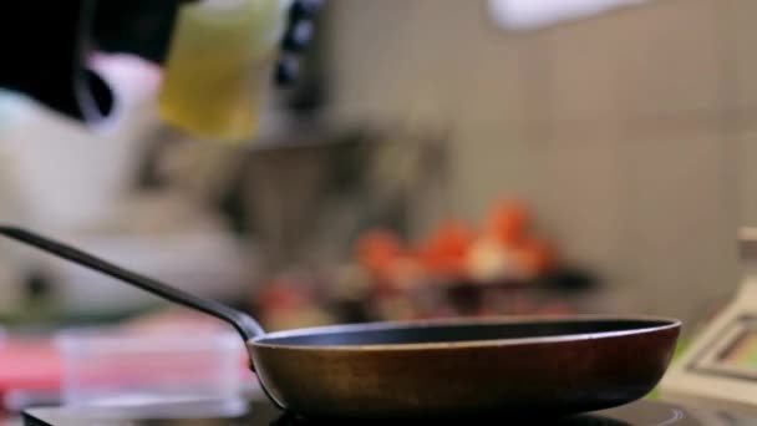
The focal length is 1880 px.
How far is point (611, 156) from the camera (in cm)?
189.4
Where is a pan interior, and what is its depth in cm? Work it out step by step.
Location: (453, 331)
Edges: (259, 339), (670, 324)
Apparent span = √((670 − 259)² + (339 − 324)²) = 411 px
Real span ≈ 23.4 cm
Depth = focal length × real span ÷ apparent span = 1880 × 23.4 ÷ 411 = 107.0 cm
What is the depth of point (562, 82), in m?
1.978
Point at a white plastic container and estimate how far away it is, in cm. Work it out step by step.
Location: (150, 366)
Edges: (65, 369), (242, 366)
Apparent span = √((242 − 65)² + (369 − 366)²) = 177 px
Real span ≈ 13.9 cm
Depth = focal length × real span ÷ apparent span = 1880 × 13.9 ÷ 177 = 147.6 cm
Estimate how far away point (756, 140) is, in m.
1.679
